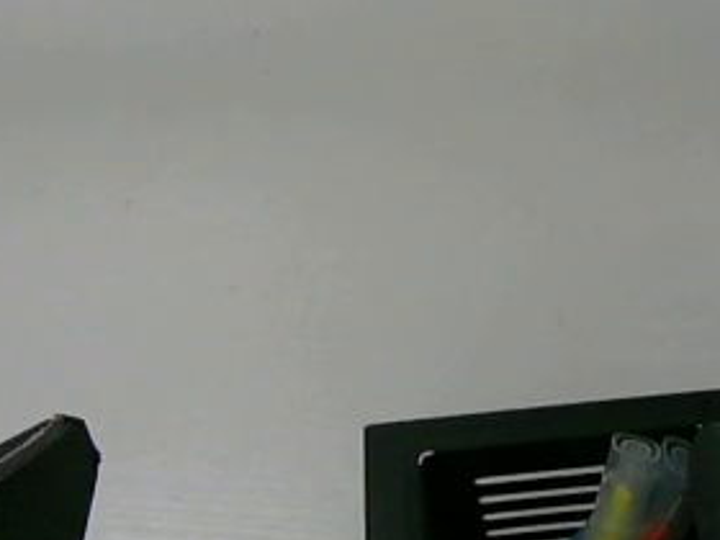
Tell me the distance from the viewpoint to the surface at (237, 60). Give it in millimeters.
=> 569 mm or so.
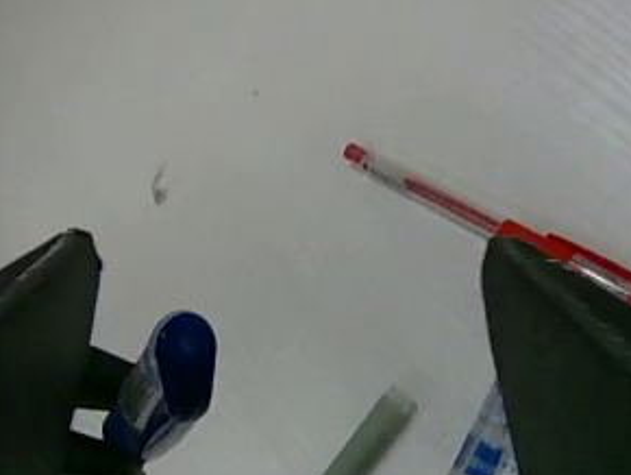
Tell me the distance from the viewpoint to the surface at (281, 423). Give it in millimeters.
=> 366 mm or so.
